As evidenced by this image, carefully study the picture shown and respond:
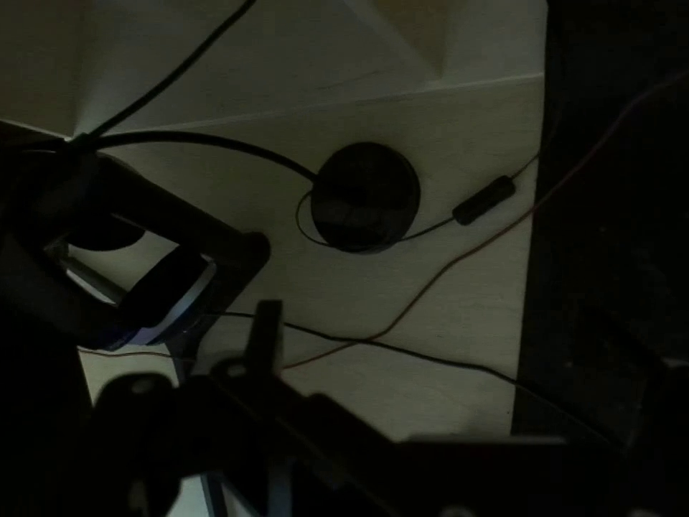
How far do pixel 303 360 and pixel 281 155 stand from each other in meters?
0.238

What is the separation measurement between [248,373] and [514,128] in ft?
1.450

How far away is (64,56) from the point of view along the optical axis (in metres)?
0.800

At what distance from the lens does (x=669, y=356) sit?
42.4 cm

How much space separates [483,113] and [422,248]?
142 mm

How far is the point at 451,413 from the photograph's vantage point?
0.504 metres

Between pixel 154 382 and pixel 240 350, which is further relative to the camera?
pixel 240 350

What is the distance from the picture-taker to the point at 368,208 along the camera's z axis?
0.538 m

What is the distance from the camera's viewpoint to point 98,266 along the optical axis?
77.1 centimetres

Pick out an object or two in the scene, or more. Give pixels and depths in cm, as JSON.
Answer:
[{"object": "inline switch", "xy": [482, 199], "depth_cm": 48.6}, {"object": "headphones", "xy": [170, 287], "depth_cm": 46.7}]

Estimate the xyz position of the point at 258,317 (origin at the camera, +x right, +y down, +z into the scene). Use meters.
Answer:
(-0.023, 0.016, 0.140)

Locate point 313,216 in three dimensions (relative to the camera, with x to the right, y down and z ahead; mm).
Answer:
(-34, -45, 570)

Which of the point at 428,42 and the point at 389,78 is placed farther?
the point at 389,78

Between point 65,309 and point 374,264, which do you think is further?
point 374,264

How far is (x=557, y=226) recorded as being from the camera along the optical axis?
46.8 centimetres

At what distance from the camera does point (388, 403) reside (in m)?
0.535

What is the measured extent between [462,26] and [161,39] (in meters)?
0.438

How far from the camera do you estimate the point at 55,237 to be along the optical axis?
1.307 ft
